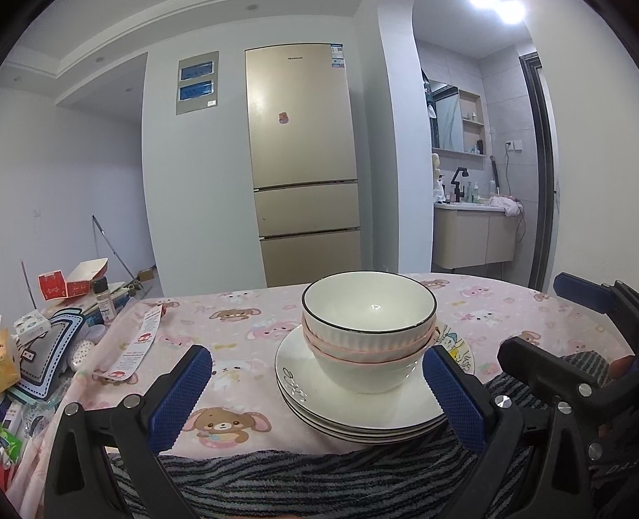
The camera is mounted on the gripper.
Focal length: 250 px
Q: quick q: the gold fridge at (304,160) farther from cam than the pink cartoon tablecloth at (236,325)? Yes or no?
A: yes
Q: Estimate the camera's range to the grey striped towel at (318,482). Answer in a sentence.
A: In this image, the depth of the grey striped towel at (318,482) is roughly 12.3 centimeters.
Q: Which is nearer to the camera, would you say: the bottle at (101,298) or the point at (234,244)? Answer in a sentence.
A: Looking at the bottle at (101,298) and the point at (234,244), what sits nearer the lens is the bottle at (101,298).
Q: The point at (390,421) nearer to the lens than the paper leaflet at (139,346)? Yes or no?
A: yes
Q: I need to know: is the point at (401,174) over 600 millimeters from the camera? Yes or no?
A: yes
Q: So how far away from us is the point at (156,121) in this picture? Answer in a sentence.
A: Looking through the camera, the point at (156,121) is about 141.7 centimeters away.
